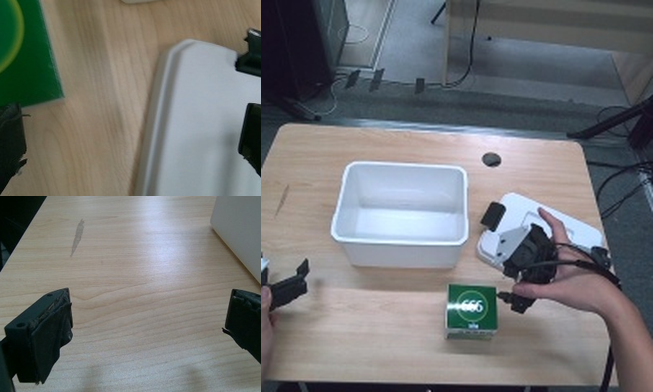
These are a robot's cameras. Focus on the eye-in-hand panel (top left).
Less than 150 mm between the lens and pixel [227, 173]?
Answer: no
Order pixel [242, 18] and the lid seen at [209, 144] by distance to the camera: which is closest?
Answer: the lid seen at [209, 144]
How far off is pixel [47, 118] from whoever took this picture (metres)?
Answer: Close to 0.171 m.
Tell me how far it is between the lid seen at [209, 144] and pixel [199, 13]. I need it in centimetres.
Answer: I get 12.1 cm.
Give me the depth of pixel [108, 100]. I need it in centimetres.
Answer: Roughly 18.5 cm from the viewpoint.
